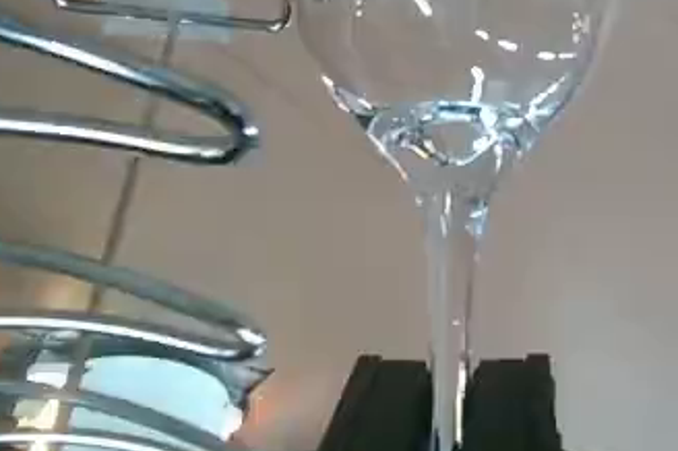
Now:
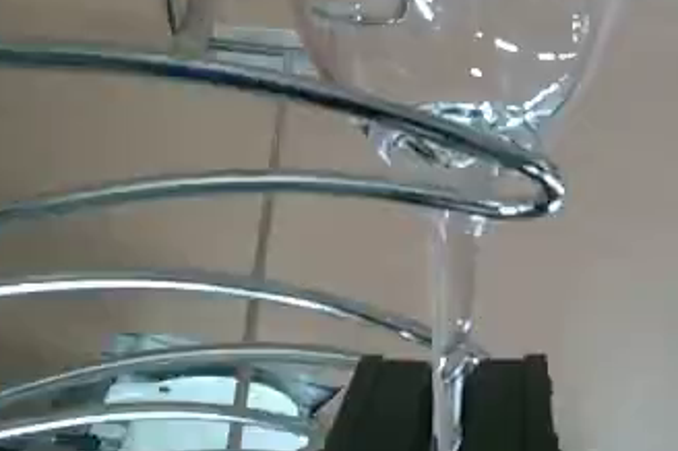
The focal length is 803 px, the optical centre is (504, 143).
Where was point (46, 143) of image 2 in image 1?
out of view
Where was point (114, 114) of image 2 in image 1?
out of view
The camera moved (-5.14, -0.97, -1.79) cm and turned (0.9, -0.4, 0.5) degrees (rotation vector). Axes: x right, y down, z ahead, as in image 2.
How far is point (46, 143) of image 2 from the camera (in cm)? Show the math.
In image 1: out of view, so can't triangulate
Estimated depth ≈ 46.9 cm
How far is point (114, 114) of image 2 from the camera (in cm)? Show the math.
In image 1: out of view, so can't triangulate
Estimated depth ≈ 45.6 cm
